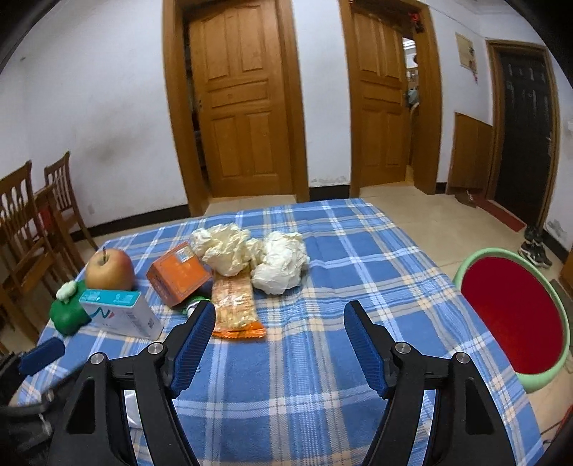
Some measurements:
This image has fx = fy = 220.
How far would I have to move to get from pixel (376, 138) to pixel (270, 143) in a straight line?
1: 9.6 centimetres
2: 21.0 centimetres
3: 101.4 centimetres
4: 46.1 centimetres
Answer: 3
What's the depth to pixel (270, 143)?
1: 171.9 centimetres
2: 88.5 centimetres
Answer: 1
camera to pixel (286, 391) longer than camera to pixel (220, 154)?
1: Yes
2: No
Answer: 2
